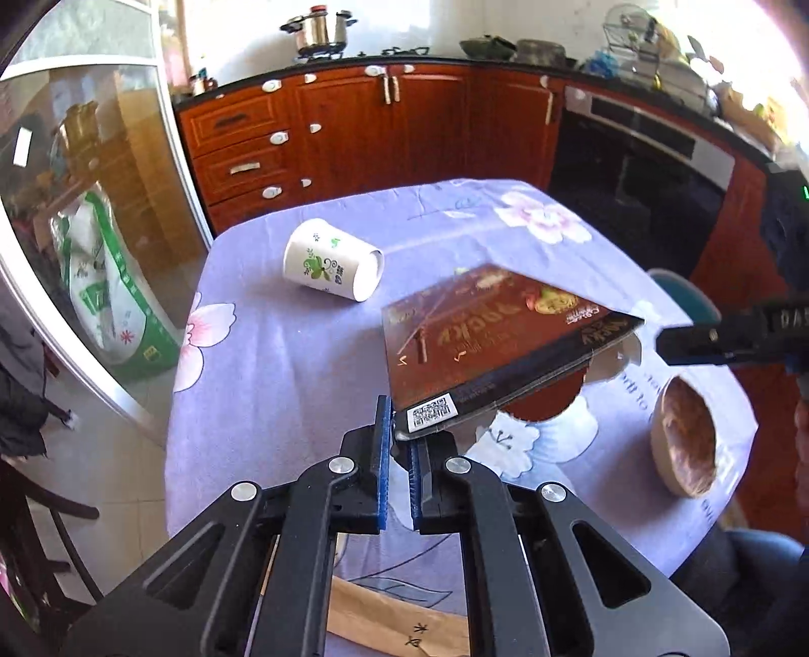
Compared to 1 inch, is the paper cup at x=331, y=267 wider?
a) Yes b) No
a
How big is the paper cup at x=331, y=267 along its longest side?
a) 4.0 inches b) 8.3 inches
a
How far does the Pocky box at x=485, y=333 lie from the point of view of this shot?
a) 3.2 inches b) 5.6 inches c) 9.7 inches
b
what's the real distance the purple-clothed table at x=283, y=364 to the Pocky box at x=485, y=333
a) 1.8 inches b) 3.6 inches c) 14.3 inches d) 7.2 inches
d
